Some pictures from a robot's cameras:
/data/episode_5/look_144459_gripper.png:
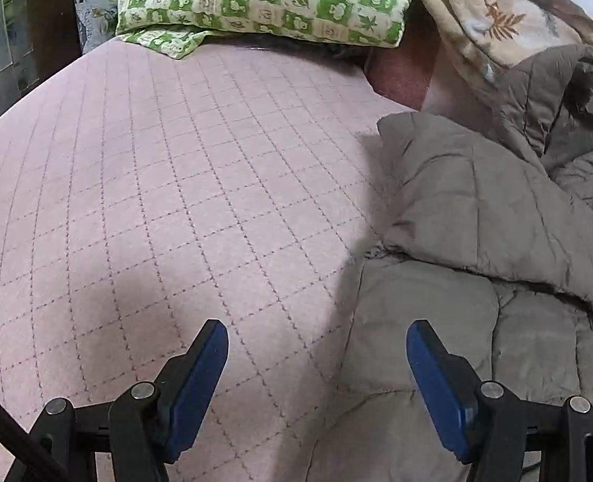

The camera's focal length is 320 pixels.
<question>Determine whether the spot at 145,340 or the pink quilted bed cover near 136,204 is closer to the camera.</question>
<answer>The spot at 145,340.</answer>
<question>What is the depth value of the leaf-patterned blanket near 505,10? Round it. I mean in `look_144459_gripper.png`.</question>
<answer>35 centimeters.</answer>
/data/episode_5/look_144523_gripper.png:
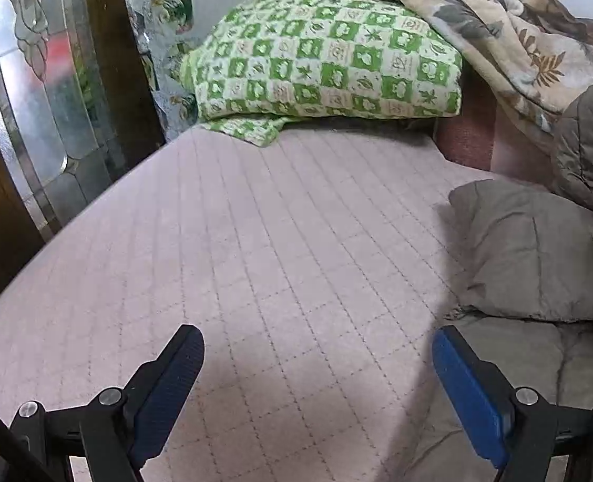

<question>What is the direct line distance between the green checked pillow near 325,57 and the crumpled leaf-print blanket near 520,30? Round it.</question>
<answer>35 centimeters.</answer>
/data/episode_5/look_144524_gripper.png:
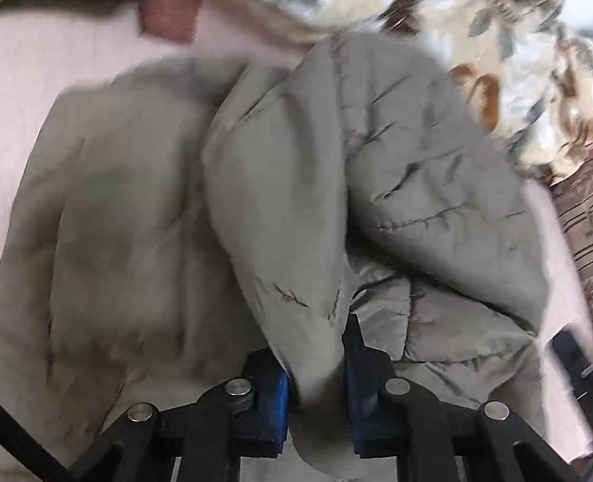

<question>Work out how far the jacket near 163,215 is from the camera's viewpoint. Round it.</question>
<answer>16 centimeters.</answer>
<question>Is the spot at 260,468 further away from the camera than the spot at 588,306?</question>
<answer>No.</answer>
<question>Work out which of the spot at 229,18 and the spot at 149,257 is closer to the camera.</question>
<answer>The spot at 149,257.</answer>
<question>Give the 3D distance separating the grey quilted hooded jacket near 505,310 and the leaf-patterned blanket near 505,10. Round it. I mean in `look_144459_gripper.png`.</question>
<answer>51 centimeters.</answer>
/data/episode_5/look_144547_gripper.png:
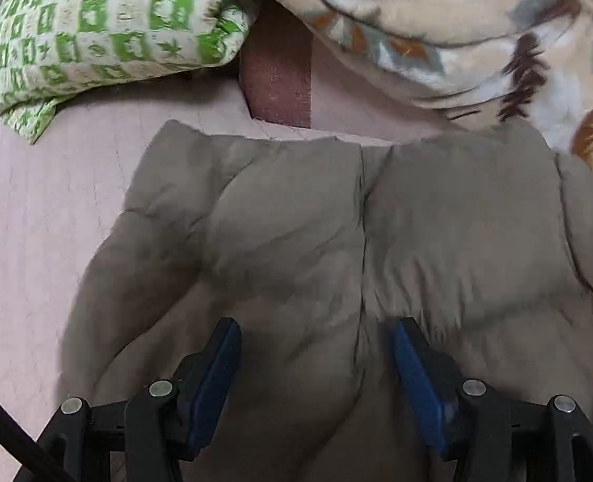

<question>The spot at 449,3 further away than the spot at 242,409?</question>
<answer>Yes.</answer>
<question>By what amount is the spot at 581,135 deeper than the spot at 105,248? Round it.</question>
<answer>11 centimeters.</answer>
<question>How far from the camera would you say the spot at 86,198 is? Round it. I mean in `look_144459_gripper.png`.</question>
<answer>23 centimeters.</answer>
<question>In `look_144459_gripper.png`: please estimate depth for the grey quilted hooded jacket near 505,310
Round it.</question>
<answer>19 centimeters.</answer>
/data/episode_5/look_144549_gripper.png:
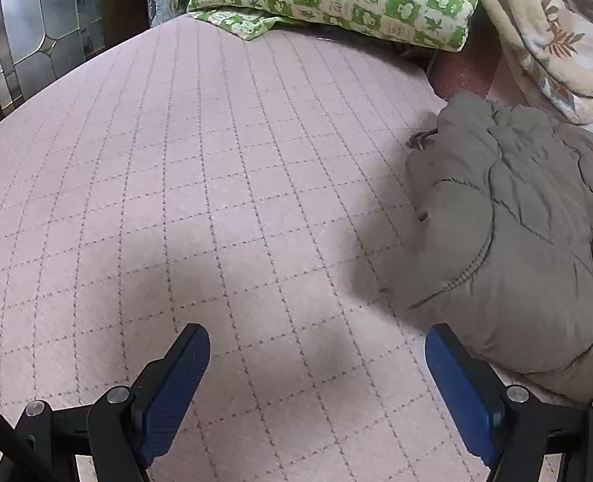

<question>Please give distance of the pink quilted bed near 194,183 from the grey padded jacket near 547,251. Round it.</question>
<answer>25 centimeters.</answer>
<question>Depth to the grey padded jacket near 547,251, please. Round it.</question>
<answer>13 centimeters.</answer>
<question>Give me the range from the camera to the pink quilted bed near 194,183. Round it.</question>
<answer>25 centimeters.</answer>
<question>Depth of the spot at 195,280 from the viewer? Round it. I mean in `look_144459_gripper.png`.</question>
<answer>21 centimeters.</answer>
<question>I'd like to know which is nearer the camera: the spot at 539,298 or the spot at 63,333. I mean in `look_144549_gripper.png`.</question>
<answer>The spot at 539,298.</answer>
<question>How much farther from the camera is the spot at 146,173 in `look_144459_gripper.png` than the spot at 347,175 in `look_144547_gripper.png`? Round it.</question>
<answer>11 centimeters.</answer>
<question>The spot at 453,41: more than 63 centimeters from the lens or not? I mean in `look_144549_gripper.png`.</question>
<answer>No.</answer>
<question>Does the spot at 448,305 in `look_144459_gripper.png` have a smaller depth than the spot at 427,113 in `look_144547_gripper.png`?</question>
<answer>Yes.</answer>
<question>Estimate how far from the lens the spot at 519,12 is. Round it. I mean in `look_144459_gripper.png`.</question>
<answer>35 centimeters.</answer>
